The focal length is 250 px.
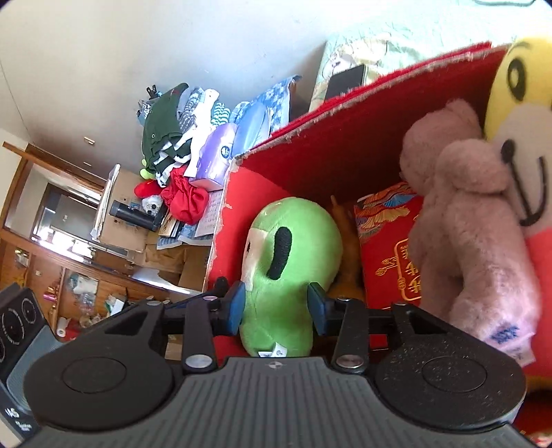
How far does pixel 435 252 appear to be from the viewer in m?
0.112

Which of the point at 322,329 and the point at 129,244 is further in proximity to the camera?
the point at 129,244

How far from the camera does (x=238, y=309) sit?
0.112 meters

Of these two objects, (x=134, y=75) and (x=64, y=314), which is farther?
(x=64, y=314)

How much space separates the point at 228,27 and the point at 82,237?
389.2cm

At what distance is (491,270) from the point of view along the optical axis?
0.223 ft

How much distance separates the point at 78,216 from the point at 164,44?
3.642 m

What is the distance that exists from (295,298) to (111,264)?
13.218 feet

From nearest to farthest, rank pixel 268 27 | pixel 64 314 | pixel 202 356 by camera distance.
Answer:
pixel 202 356, pixel 268 27, pixel 64 314

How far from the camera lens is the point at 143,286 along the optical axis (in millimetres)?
2265

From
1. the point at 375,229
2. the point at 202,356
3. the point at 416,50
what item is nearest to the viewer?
the point at 202,356

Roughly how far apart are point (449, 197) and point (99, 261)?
4213 millimetres

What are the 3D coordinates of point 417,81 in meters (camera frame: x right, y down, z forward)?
(0.085, -0.087, 0.121)

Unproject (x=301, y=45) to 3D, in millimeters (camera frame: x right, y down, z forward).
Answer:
(62, -437, 521)

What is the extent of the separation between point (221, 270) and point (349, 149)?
5.64 inches

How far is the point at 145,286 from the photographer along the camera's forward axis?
228.2cm

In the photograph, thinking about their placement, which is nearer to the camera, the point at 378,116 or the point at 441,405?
the point at 441,405

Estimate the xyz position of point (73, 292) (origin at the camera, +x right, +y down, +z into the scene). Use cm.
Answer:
(-193.1, 65.2, 182.4)

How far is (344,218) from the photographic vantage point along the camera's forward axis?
0.806 ft

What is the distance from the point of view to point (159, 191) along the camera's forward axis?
918 mm

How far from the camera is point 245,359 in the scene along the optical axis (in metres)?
0.057

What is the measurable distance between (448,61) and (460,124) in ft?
0.128

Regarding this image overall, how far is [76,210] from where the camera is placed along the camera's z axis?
3.030 m
